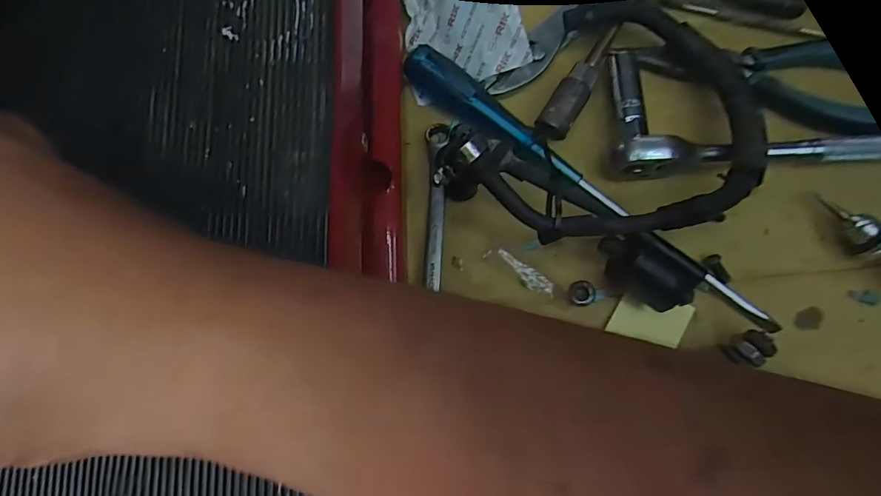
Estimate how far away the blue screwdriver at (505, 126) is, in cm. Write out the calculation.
Opposite edges: (415, 47), (768, 332)
Physical size across the view: about 29.5 cm
Size in pixels = sqrt((768 - 415)^2 + (332 - 47)^2) = 454 px
Focal length: about 480 px
Distance from the camera = focal length * physical size / size in pixels = 480 * 29.5 / 454 = 31.2 cm
